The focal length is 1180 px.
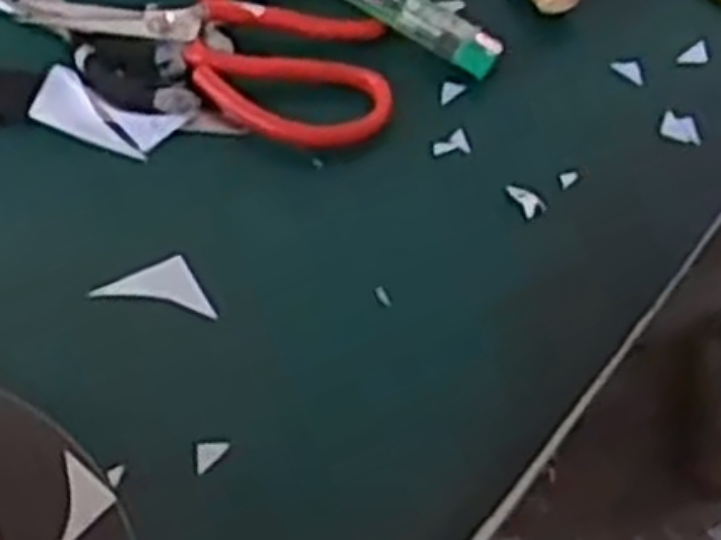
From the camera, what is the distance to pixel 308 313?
0.447 meters

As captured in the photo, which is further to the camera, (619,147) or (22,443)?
(619,147)

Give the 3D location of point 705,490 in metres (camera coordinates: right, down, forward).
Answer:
(0.363, 0.234, 1.281)

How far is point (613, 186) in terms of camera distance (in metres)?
0.493

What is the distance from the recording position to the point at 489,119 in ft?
1.673

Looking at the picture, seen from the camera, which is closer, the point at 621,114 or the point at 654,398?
the point at 621,114

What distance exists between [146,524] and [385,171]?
0.568 feet

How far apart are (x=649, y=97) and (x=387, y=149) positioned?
0.119 meters

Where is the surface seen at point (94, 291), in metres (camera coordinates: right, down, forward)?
(-0.104, 0.008, 0.454)

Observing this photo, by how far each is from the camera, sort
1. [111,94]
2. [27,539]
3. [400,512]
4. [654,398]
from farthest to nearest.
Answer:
[654,398], [111,94], [400,512], [27,539]

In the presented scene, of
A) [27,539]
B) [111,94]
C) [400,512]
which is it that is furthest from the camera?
[111,94]

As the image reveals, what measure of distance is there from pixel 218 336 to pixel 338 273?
0.052 meters

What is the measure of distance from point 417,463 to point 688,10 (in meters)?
0.259

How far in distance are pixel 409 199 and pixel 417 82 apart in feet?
0.202

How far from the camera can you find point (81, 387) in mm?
451

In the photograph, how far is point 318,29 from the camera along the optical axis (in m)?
0.517

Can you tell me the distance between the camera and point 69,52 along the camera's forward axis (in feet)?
1.629

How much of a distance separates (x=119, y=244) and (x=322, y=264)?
0.081 metres

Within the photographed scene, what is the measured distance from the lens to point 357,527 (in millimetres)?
442

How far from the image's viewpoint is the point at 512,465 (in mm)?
430

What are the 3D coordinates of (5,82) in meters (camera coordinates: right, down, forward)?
(-0.147, -0.078, 0.485)

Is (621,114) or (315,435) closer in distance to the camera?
(315,435)

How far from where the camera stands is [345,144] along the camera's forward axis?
1.634 ft
